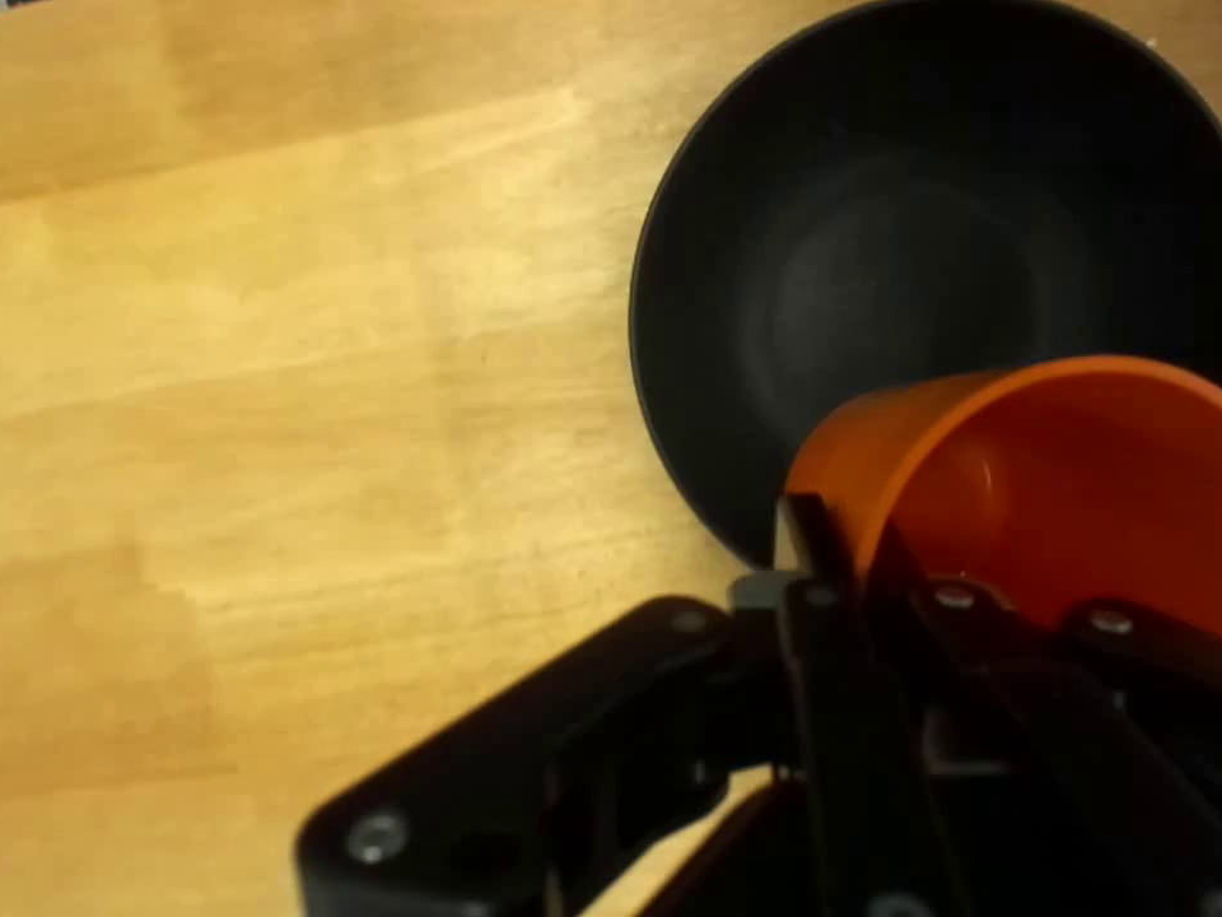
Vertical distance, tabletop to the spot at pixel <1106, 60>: 6.7cm
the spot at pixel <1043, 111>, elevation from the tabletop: 3.8cm
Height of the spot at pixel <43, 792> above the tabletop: 0.0cm
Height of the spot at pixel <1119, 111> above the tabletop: 5.5cm
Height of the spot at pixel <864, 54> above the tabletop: 5.0cm
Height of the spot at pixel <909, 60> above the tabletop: 4.2cm
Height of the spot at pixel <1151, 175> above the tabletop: 4.9cm
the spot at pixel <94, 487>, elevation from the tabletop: 0.0cm
